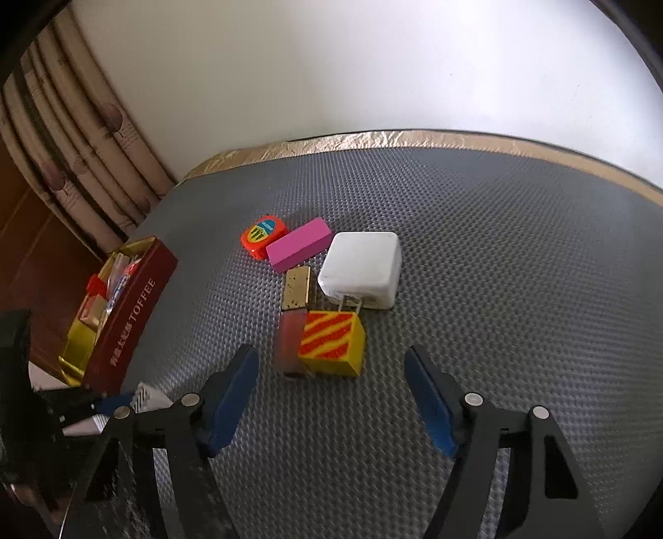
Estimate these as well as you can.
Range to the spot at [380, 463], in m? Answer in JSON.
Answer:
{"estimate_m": 0.117}
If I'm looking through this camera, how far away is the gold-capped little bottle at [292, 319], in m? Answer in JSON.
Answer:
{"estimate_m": 0.171}
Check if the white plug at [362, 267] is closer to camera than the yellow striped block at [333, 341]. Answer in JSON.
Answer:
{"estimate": false}
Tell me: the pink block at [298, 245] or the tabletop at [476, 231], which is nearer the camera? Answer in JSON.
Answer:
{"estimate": "tabletop"}
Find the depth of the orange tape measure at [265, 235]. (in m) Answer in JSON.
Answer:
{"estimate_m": 0.246}
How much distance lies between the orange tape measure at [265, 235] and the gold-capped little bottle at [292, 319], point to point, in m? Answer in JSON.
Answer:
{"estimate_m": 0.111}
